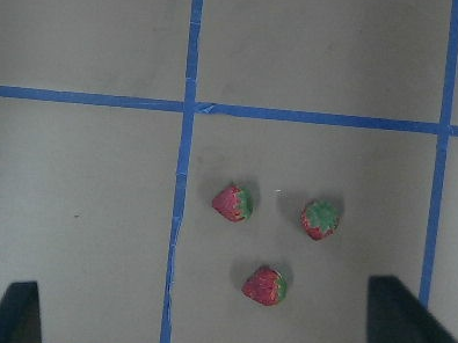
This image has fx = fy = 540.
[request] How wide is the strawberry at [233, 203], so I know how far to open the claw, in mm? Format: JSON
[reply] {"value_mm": 32}
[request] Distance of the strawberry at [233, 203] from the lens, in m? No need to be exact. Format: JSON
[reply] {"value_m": 0.47}
